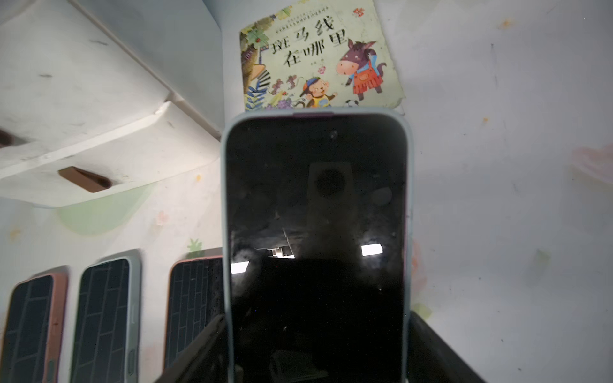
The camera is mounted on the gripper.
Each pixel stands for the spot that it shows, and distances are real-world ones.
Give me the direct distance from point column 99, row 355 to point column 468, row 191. Roughly 0.385 meters
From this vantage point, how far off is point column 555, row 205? Roughly 0.169 meters
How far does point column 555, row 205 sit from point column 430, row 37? Roughly 0.189 meters
